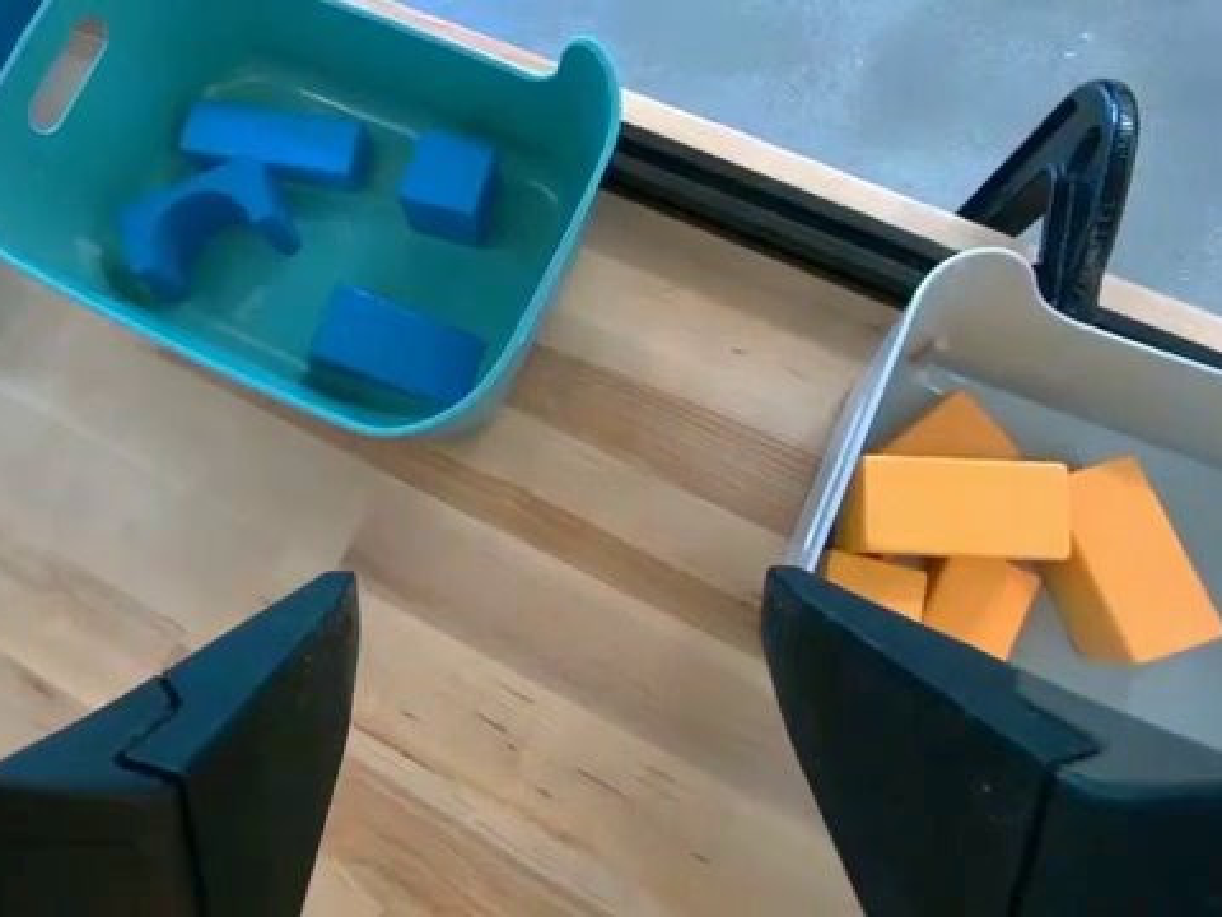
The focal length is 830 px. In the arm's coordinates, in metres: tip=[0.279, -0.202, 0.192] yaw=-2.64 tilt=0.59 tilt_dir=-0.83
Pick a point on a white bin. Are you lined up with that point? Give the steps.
White bin: pixel (986, 383)
Spot straight below the gripper: (608, 628)
Error right in the image: about 0.140 m
Error up in the image: about 0.087 m
Image right, in the arm's axes = (cos(yaw), sin(yaw)) = (cos(-2.64), sin(-2.64)) = (-0.877, -0.481)
Image up, in the arm's axes = (-sin(yaw), cos(yaw)) = (0.481, -0.877)
Move = error right * image right + error up * image up = 0.140 * (-0.877, -0.481) + 0.087 * (0.481, -0.877) = (-0.081, -0.144) m
Target = tip + move = (0.279, -0.202) + (-0.081, -0.144) = (0.198, -0.346) m
Length of the move = sqrt((-0.081)^2 + (-0.144)^2) = 0.165 m
Lined up (within 0.02 m)? 0.165 >= 0.02, so no
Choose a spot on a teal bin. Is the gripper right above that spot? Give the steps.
Teal bin: pixel (329, 268)
Spot straight below the gripper: (608, 628)
Error right in the image: about -0.109 m
Error up in the image: about 0.146 m
Image right, in the arm's axes = (cos(yaw), sin(yaw)) = (cos(-2.64), sin(-2.64)) = (-0.877, -0.481)
Image up, in the arm's axes = (-sin(yaw), cos(yaw)) = (0.481, -0.877)
Move = error right * image right + error up * image up = -0.109 * (-0.877, -0.481) + 0.146 * (0.481, -0.877) = (0.166, -0.076) m
Target = tip + move = (0.279, -0.202) + (0.166, -0.076) = (0.445, -0.278) m
Length of the move = sqrt(0.166^2 + (-0.076)^2) = 0.183 m
Lined up (within 0.02 m)? 0.183 >= 0.02, so no
